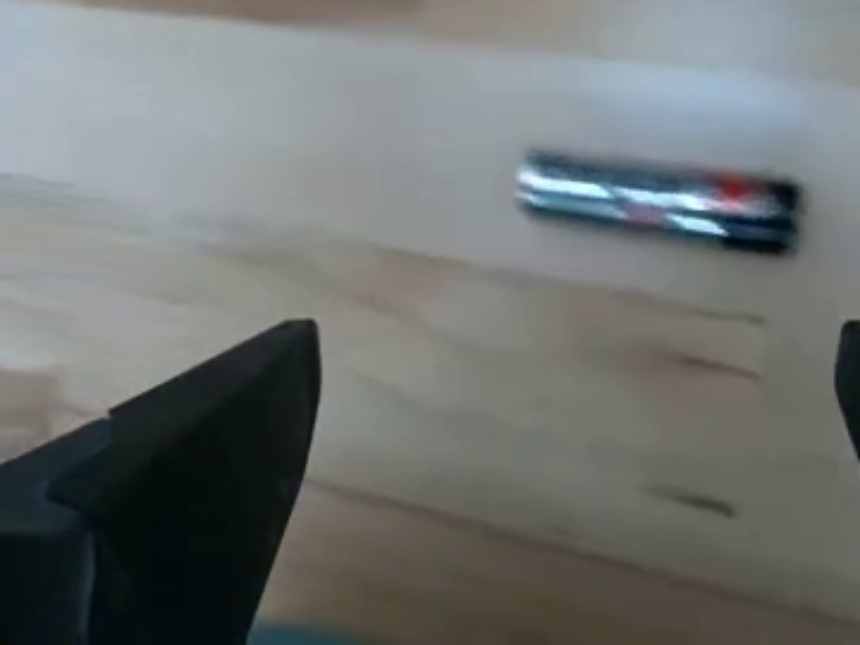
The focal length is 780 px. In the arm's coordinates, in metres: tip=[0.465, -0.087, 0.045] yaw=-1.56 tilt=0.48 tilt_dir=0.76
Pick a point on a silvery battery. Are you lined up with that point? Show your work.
Silvery battery: pixel (658, 201)
Going straight down, the gripper lands at: (633, 317)
Gap right in the picture: about 0.004 m
Gap up in the picture: about 0.022 m
Picture right, in the arm's axes = (cos(yaw), sin(yaw)) = (cos(-1.56), sin(-1.56)) = (0.011, -1.000)
Picture up, in the arm's axes = (-sin(yaw), cos(yaw)) = (1.000, 0.011)
Move = gap right * picture right + gap up * picture up = 0.004 * (0.011, -1.000) + 0.022 * (1.000, 0.011) = (0.022, -0.004) m
New position = tip + move = (0.465, -0.087) + (0.022, -0.004) = (0.487, -0.091) m
Length of the move = sqrt(0.022^2 + (-0.004)^2) = 0.022 m
Lined up (within 0.02 m)? 0.022 >= 0.02, so no
